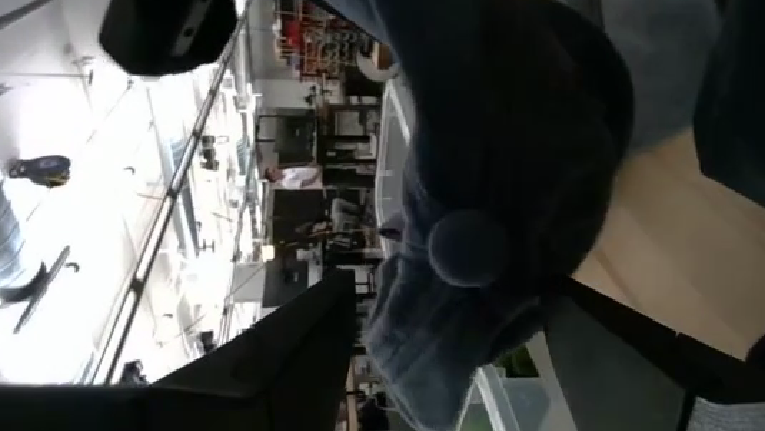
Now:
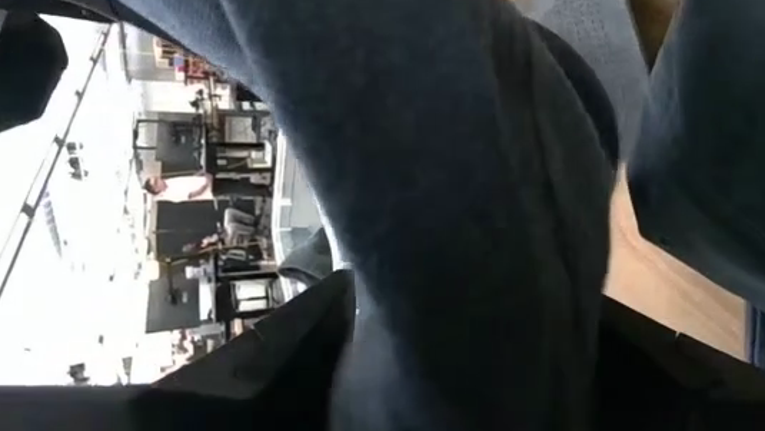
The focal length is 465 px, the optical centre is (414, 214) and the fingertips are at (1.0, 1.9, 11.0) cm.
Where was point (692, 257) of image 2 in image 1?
[744, 185]
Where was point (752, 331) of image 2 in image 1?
out of view
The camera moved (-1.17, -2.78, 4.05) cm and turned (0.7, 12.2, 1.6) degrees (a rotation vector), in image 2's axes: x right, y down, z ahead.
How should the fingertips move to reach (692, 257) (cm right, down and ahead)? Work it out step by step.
Same point in image 1: (744, 185)
Lens distortion: small
With the camera's turn undone = (744, 185) rotated by (-0.7, -12.2, -1.6) degrees = (612, 187)
Disparity in x = 612 - 692 = -80 px
Pixels from centre = 612 - 414 = 198 px
Depth = (focal length * move right - pixels from centre * move ahead) / disparity = (465 * (-1.17) - 198 * 4.05) / (-80) = (-544.05 - 801.9) / (-80) = -1345.95 / (-80) = 16.8 cm
Right of the camera = (x - centre x) * depth / focal length = (692 - 414) * 16.8 / 465 = 10.0 cm
Down from the camera = (y - centre y) * depth / focal length = (257 - 214) * 16.8 / 465 = 1.6 cm
Offset = (right, down, depth) - fingertips = (10.0, 1.6, 16.8) - (1.0, 1.9, 11.0) = (9.0, -0.3, 5.8) cm
If I closed now, would that point be between the fingertips? no
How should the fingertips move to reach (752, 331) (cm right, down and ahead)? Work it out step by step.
Same point in image 1: out of view, so can't triangulate
Estimated depth ~ 16.7 cm
Right of the camera ~ 12.3 cm
Down from the camera ~ 4.3 cm
Offset = (right, down, depth) - fingertips = (12.3, 4.3, 16.7) - (1.0, 1.9, 11.0) = (11.3, 2.4, 5.7) cm
If I closed now, would that point be between the fingertips? no
